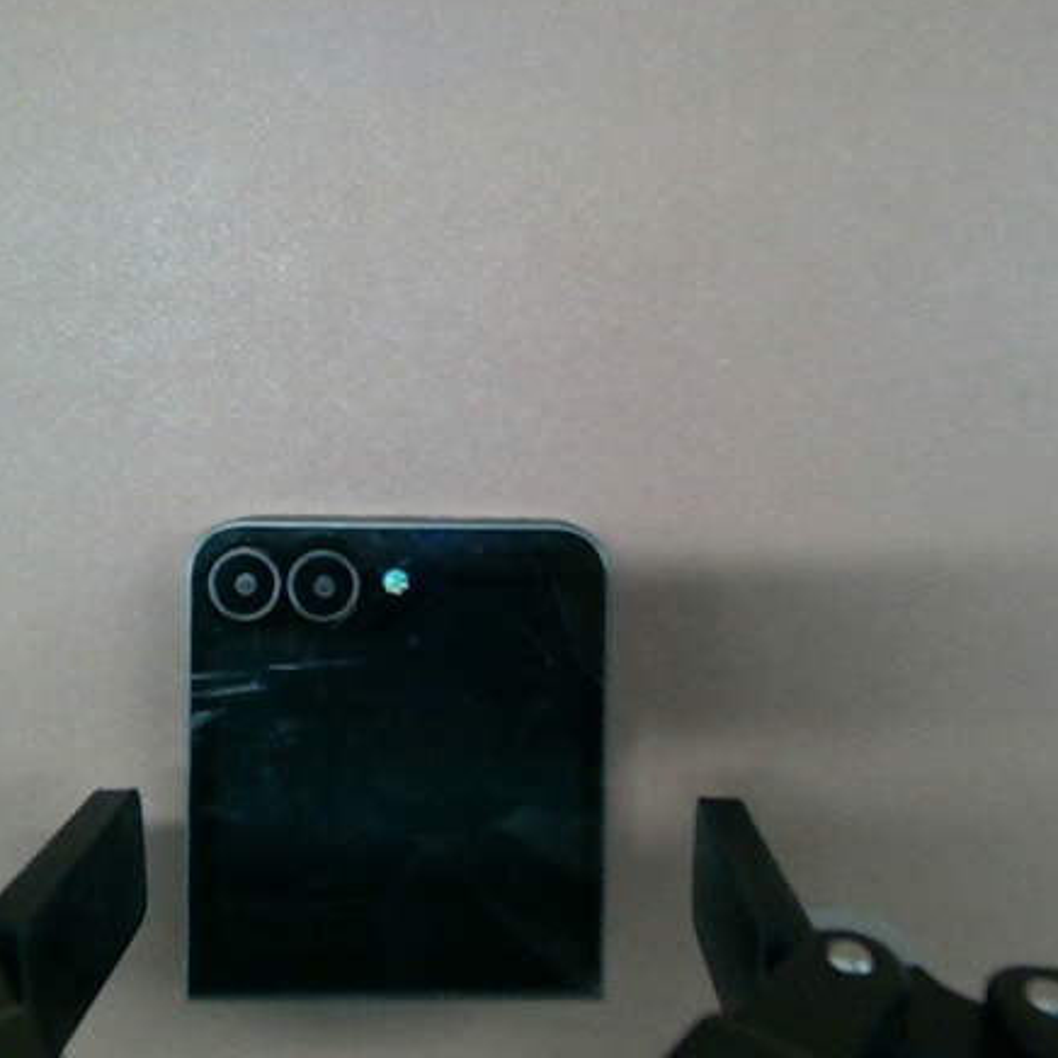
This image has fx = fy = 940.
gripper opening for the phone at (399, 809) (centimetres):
7.2
